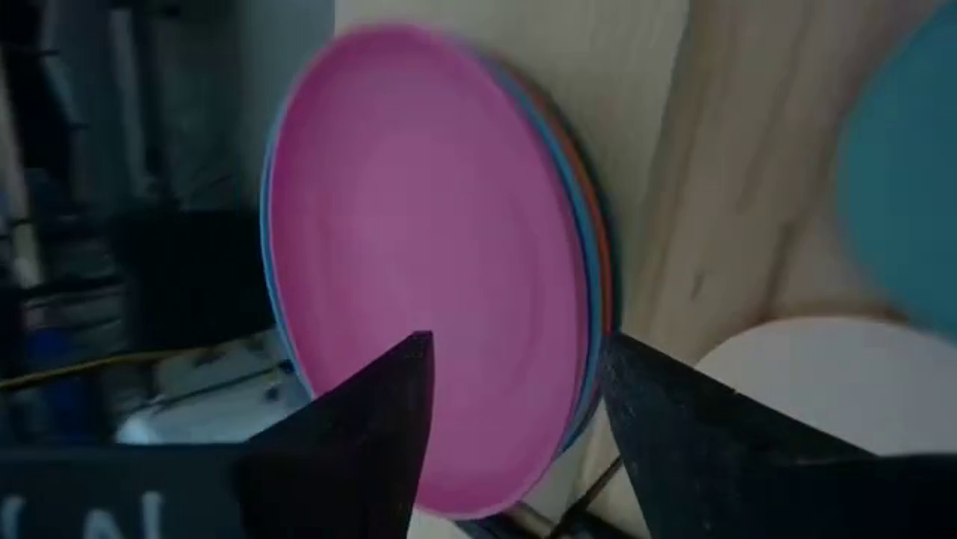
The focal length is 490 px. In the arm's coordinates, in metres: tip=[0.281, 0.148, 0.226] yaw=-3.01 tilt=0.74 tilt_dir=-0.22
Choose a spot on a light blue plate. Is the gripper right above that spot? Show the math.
Light blue plate: at (899, 144)
Spot straight below the gripper: (758, 271)
Offset right in the picture ≈ 0.059 m
Offset up in the picture ≈ 0.067 m
Picture right, in the arm's axes = (cos(yaw), sin(yaw)) = (cos(-3.01), sin(-3.01)) = (-0.991, -0.131)
Picture up, in the arm's axes = (-sin(yaw), cos(yaw)) = (0.131, -0.991)
Move = offset right × picture right + offset up × picture up = 0.059 × (-0.991, -0.131) + 0.067 × (0.131, -0.991) = (-0.050, -0.074) m
Goal = tip + move = (0.281, 0.148) + (-0.050, -0.074) = (0.231, 0.074) m
Length of the move = √((-0.050)² + (-0.074)²) = 0.089 m
Lined up (within 0.02 m)? 0.089 ≥ 0.02, so no
